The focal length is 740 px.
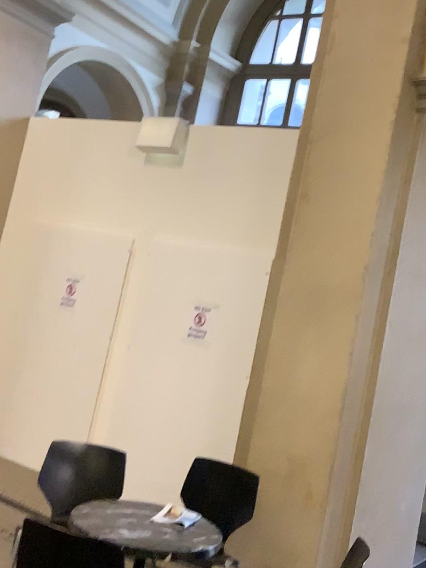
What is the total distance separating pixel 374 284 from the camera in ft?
13.7

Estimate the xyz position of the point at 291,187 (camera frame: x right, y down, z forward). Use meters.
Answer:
(0.49, -0.60, 4.58)

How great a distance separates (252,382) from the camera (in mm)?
4558

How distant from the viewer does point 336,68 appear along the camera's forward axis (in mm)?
4463

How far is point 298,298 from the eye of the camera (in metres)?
4.38

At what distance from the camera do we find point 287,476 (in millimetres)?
4249

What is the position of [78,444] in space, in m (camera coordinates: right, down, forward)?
(-0.74, 0.88, 4.24)

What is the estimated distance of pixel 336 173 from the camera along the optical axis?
170 inches

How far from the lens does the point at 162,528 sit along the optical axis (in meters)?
3.20

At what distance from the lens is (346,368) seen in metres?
4.10

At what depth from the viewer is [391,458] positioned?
14.5ft

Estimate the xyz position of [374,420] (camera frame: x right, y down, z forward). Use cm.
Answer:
(92, 78, 426)
